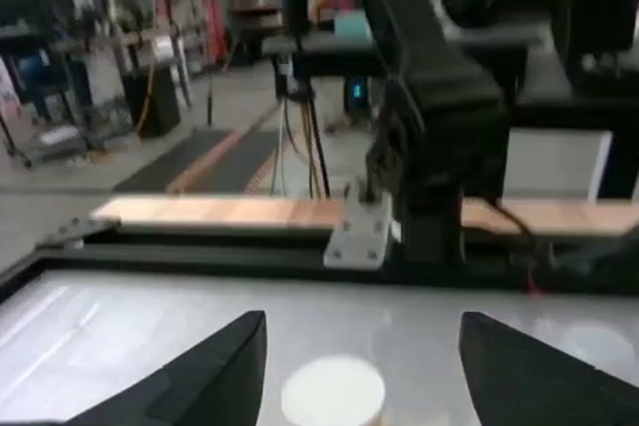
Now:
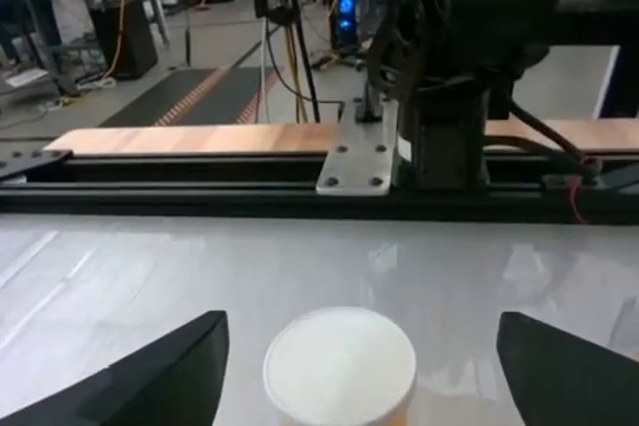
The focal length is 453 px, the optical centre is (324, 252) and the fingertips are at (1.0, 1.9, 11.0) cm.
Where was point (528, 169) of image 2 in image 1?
[498, 248]
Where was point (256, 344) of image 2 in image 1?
[273, 383]
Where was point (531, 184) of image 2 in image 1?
[500, 260]
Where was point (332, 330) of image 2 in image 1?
[331, 371]
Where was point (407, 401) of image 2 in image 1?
[379, 416]
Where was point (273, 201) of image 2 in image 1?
[287, 267]
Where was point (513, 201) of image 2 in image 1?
[484, 275]
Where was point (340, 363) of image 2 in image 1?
[335, 394]
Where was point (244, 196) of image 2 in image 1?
[263, 263]
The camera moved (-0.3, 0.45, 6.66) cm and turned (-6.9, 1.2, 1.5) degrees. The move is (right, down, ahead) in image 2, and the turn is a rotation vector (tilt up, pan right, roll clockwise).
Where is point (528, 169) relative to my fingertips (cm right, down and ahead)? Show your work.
Same point in image 1: (498, 248)
Lens distortion: small
Corrected for the turn = (498, 248) rotated by (6.9, -1.2, -1.5) degrees = (488, 189)
Disparity in x = 488 − 528 = -40 px
Pixels from centre = 488 − 324 = 164 px
Depth = (focal length × move right − pixels from centre × move ahead) ÷ disparity = (453 × (-0.3) − 164 × 6.66) ÷ (-40) = (-135.9 − 1092.24) ÷ (-40) = -1228.14 ÷ (-40) = 30.7 cm
Right of the camera = (x − centre x) × depth ÷ focal length = (528 − 324) × 30.7 ÷ 453 = 13.8 cm
Down from the camera = (y − centre y) × depth ÷ focal length = (169 − 252) × 30.7 ÷ 453 = -5.6 cm
From the fingertips = (right, down, depth) − fingertips = (13.8, -5.6, 30.7) − (1.0, 1.9, 11.0) = (12.8, -7.5, 19.7) cm
Between the fingers? no
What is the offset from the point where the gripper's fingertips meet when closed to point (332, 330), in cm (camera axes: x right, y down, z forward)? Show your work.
Same point in image 1: (331, 371)
Lens distortion: small
Corrected for the turn = (331, 371) rotated by (6.9, -1.2, -1.5) degrees = (324, 314)
Disparity in y = 314 − 330 = -16 px
Pixels from centre = 314 − 252 = 62 px
Depth = (focal length × move down − pixels from centre × move ahead) ÷ disparity = (453 × 0.45 − 62 × 6.66) ÷ (-16) = (203.85 − 412.92) ÷ (-16) = -209.07 ÷ (-16) = 13.1 cm
Right of the camera = (x − centre x) × depth ÷ focal length = (332 − 324) × 13.1 ÷ 453 = 0.2 cm
Down from the camera = (y − centre y) × depth ÷ focal length = (330 − 252) × 13.1 ÷ 453 = 2.3 cm
From the fingertips = (right, down, depth) − fingertips = (0.2, 2.3, 13.1) − (1.0, 1.9, 11.0) = (-0.8, 0.4, 2.1) cm
Between the fingers? no
